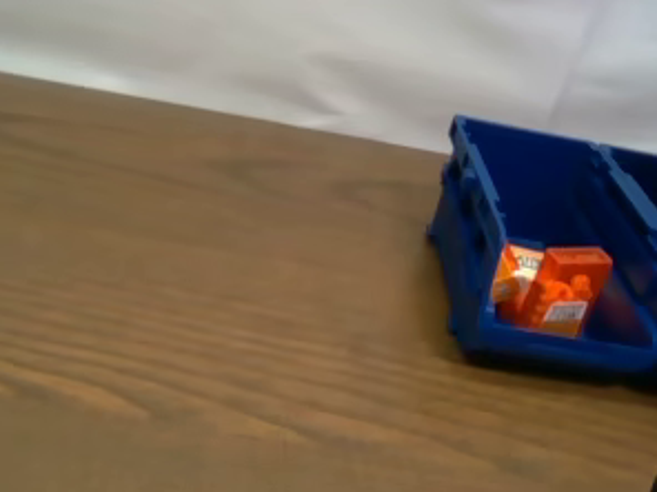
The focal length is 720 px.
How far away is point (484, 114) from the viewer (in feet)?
1.976

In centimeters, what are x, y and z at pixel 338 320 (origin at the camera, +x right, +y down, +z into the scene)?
(0.5, 4.2, 40.9)

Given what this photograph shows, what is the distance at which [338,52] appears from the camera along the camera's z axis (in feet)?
1.890

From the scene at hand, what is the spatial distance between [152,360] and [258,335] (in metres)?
0.060

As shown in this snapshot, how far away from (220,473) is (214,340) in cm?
8.5

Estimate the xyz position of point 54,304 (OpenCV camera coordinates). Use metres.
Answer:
(-0.143, 0.031, 0.367)

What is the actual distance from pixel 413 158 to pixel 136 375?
1.153 feet

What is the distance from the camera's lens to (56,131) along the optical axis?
0.524 m

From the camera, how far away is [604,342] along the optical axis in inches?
14.87

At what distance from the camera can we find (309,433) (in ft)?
1.093

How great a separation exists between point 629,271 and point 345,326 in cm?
15.9

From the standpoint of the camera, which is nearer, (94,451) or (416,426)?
(94,451)

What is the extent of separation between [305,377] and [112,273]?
0.416 feet

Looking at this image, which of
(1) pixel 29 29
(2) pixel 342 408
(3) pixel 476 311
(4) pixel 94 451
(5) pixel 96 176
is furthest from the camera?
(1) pixel 29 29

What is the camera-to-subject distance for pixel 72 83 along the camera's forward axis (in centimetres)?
59.9

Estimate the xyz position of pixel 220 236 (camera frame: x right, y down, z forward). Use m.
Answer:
(-0.069, -0.006, 0.454)

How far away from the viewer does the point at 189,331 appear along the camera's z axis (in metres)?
0.373

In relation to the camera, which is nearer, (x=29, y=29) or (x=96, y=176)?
(x=96, y=176)

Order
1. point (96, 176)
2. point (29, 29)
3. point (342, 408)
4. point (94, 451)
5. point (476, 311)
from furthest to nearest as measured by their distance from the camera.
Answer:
point (29, 29)
point (96, 176)
point (476, 311)
point (342, 408)
point (94, 451)

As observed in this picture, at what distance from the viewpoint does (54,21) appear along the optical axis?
57.0 cm

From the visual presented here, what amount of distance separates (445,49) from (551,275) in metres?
0.254

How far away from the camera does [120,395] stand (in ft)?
1.068

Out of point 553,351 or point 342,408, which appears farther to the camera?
point 553,351
